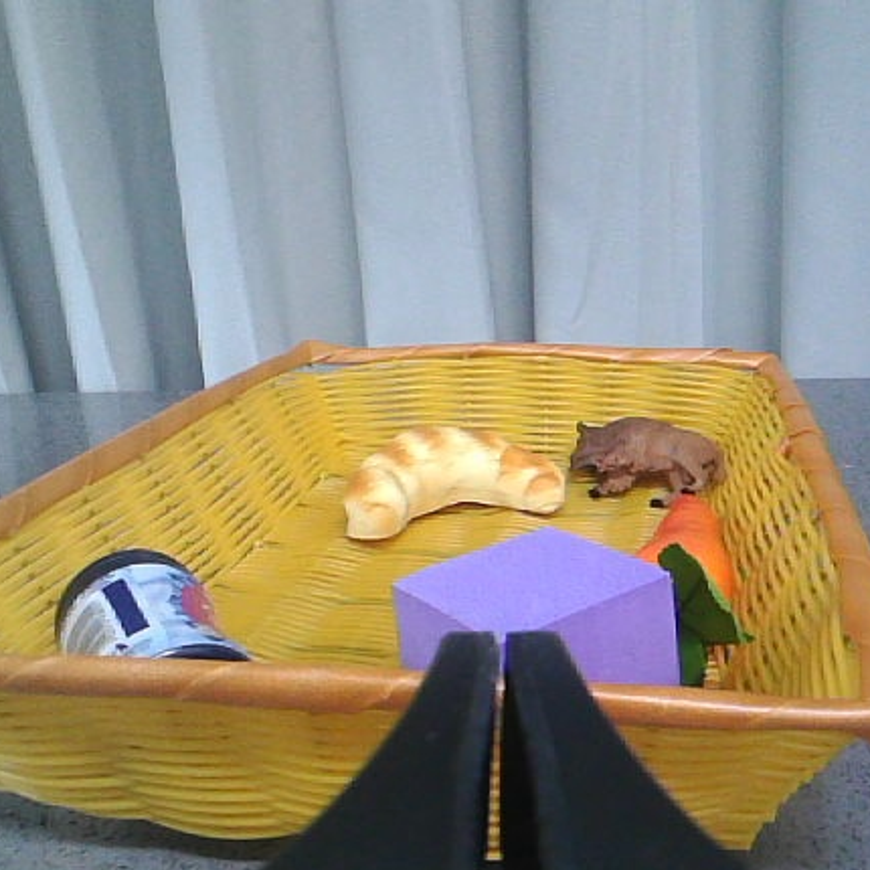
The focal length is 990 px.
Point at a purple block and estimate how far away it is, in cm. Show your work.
Position in the image: (549, 577)
Endpoints: (395, 590), (673, 611)
Span in pixels = √((673 - 395)² + (611 - 590)²) = 279 px
True span ≈ 8.2 cm
Depth = focal length · true span / span in pixels = 990 · 8.2 / 279 = 29.1 cm
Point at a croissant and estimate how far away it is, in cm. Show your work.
Position in the image: (436, 466)
Endpoints: (346, 491), (548, 460)
Span in pixels = √((548 - 346)² + (491 - 460)²) = 204 px
True span ≈ 10.4 cm
Depth = focal length · true span / span in pixels = 990 · 10.4 / 204 = 50.5 cm
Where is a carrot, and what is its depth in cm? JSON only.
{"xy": [692, 525], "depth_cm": 38.2}
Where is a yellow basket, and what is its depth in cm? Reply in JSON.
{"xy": [229, 484], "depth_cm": 47.0}
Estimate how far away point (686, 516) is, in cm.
40.1
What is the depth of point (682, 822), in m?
0.07
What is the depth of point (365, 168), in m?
0.73
